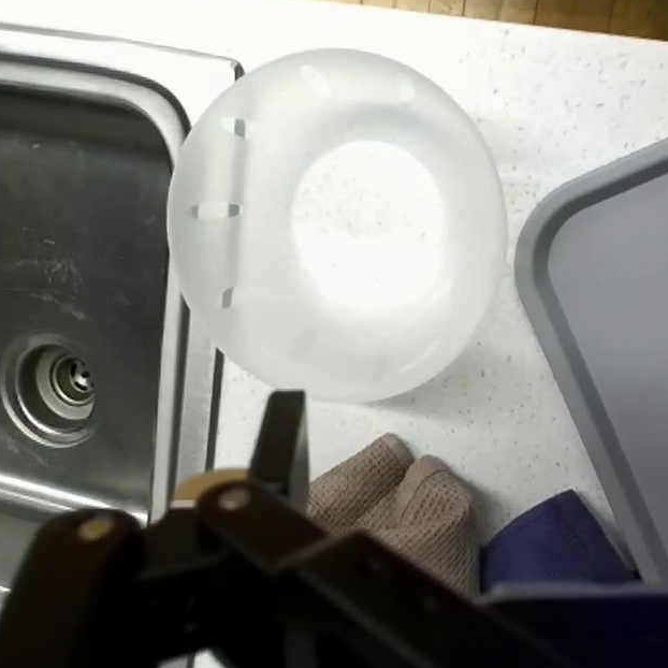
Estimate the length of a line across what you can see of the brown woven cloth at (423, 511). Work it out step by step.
Actual span: about 10.7 cm
Opposite edges: (331, 469), (477, 536)
Span in the image = sqrt((477 - 331)^2 + (536 - 469)^2) = 161 px
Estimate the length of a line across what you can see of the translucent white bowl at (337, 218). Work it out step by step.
Actual span: about 20.0 cm
Opposite edges: (171, 181), (502, 266)
Span in the image = sqrt((502 - 171)^2 + (266 - 181)^2) = 342 px
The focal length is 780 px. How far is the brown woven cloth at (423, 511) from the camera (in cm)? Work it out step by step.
Depth = focal length * actual span / span in the image = 780 * 10.7 / 161 = 51.8 cm
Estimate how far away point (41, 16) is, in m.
0.55
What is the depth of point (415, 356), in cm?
47.8
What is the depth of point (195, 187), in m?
0.48
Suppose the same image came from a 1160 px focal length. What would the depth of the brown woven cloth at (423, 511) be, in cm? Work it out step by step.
Depth = focal length * actual span / span in the image = 1160 * 10.7 / 161 = 77.1 cm
